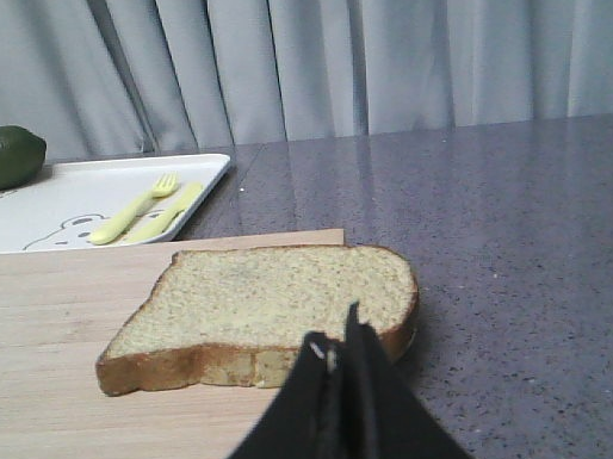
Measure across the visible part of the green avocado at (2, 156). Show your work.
Actual size ≈ 6.7 cm
Endpoints: (2, 126), (2, 188)
Size in pixels = 188 - 126 = 62 px
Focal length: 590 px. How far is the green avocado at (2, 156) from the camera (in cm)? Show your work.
Depth = focal length * actual size / size in pixels = 590 * 6.7 / 62 = 63.8 cm
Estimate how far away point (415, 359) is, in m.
0.29
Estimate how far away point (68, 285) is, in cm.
37.3
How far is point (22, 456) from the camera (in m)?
0.23
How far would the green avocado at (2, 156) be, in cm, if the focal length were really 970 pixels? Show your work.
Depth = focal length * actual size / size in pixels = 970 * 6.7 / 62 = 104.8 cm
